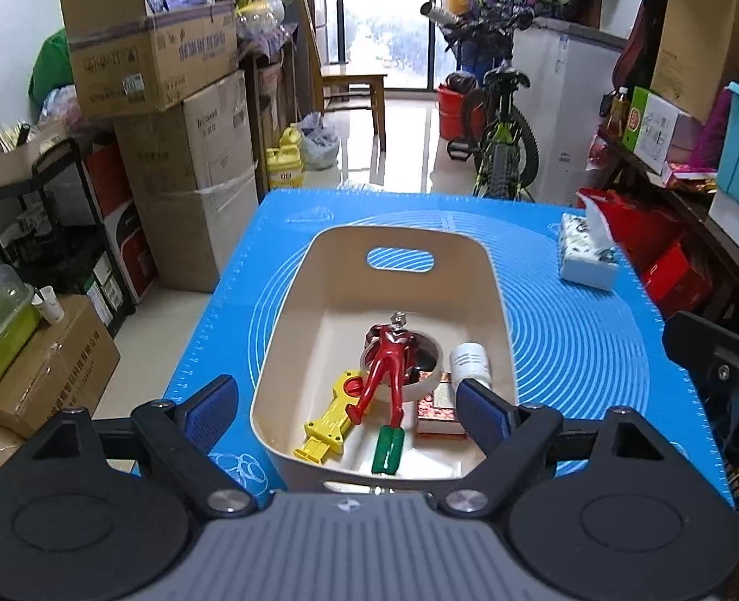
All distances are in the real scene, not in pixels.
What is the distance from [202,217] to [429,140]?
1.697 m

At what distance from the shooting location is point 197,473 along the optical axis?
2.52 inches

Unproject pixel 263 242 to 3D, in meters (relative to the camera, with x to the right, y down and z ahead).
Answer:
(-0.175, -0.095, 0.655)

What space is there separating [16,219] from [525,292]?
1.346m

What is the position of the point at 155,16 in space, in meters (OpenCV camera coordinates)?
(-0.457, -0.611, 0.624)

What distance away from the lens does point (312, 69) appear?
6.074 feet

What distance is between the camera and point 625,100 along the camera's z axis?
1.079 metres

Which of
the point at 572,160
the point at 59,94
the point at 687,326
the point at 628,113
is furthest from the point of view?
the point at 572,160

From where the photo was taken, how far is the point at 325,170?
1937 mm

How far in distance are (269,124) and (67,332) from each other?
3.971 ft

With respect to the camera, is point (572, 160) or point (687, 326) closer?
point (687, 326)

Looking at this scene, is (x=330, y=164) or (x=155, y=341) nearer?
(x=155, y=341)

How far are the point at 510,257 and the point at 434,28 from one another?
291.2cm

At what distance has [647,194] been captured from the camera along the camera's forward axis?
116.2 cm

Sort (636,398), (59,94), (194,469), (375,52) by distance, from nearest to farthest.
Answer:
(194,469)
(636,398)
(59,94)
(375,52)

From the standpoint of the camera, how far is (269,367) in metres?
0.331

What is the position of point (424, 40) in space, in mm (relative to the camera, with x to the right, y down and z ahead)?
(461, -2075, 2755)

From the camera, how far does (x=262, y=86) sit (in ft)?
4.727

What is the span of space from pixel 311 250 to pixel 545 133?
1521mm

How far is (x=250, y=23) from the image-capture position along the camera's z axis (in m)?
1.112

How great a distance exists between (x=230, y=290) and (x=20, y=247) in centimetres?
83.7

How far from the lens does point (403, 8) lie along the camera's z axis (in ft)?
8.462

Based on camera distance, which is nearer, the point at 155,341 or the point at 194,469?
the point at 194,469
